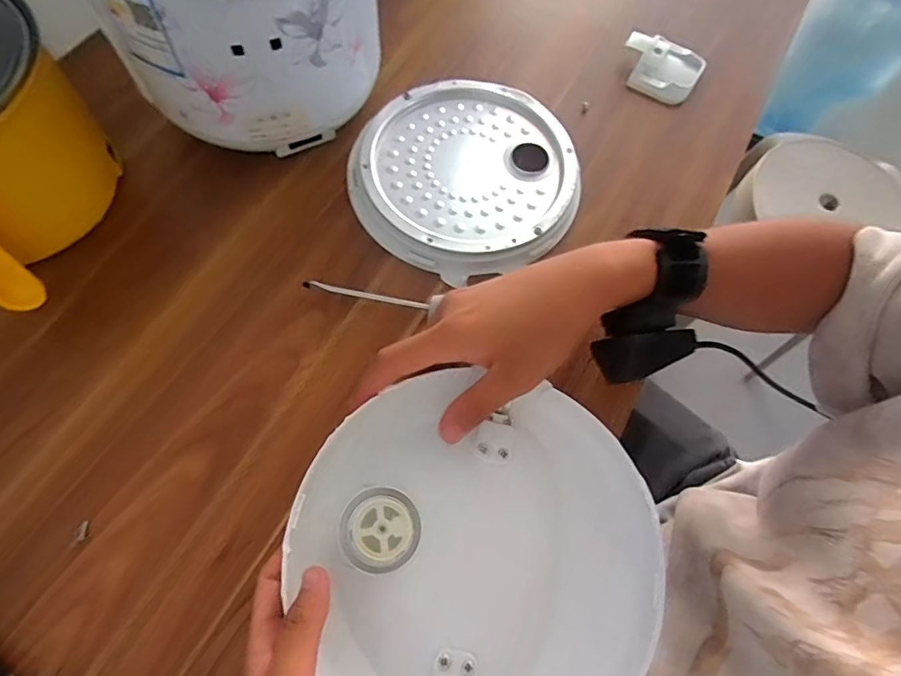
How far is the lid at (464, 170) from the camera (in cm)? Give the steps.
Opposite edges: (346, 183), (581, 183)
Real span ≈ 20.3 cm
Apparent span = 581 - 346 = 235 px
Focal length ≈ 510 px
Distance = focal length * real span / apparent span = 510 * 20.3 / 235 = 44.1 cm
